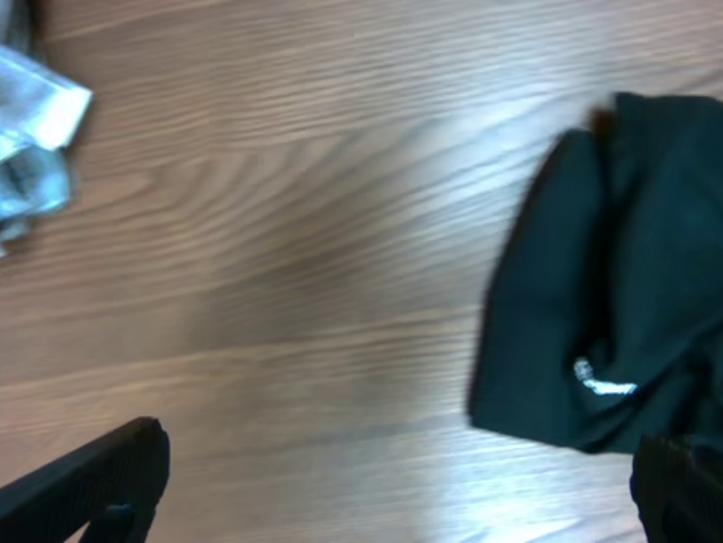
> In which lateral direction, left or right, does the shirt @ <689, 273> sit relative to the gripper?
right
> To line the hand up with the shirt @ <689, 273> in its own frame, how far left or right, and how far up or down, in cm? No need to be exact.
right by 17 cm, then down by 5 cm
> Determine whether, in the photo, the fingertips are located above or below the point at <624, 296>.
below
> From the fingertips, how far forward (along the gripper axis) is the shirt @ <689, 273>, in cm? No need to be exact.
18 cm
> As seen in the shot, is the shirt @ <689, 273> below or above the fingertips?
above
